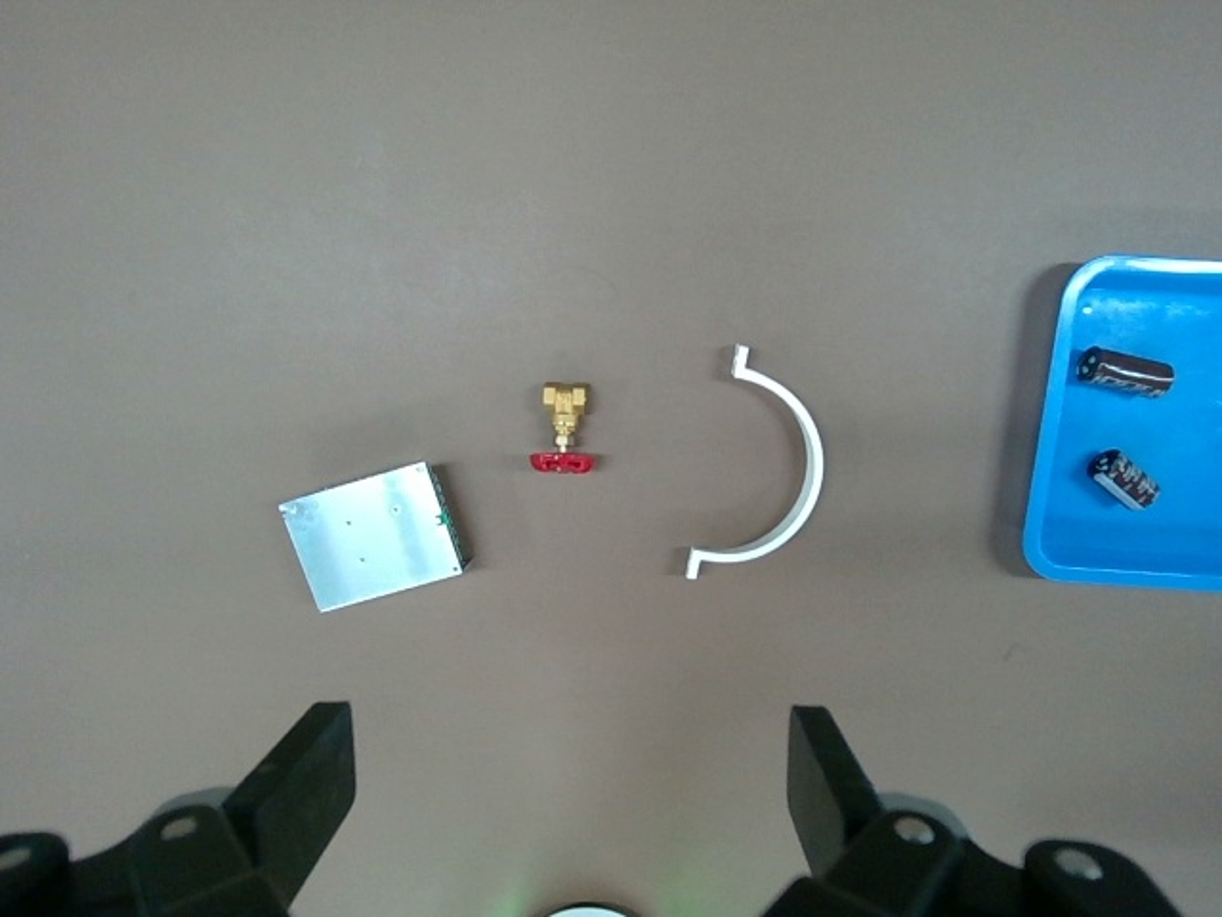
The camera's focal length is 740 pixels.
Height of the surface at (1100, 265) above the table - 3.3 cm
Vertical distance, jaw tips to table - 47.3 cm
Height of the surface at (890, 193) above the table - 0.0 cm
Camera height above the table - 62.4 cm
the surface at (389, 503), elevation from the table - 3.9 cm
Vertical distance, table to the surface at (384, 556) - 3.8 cm
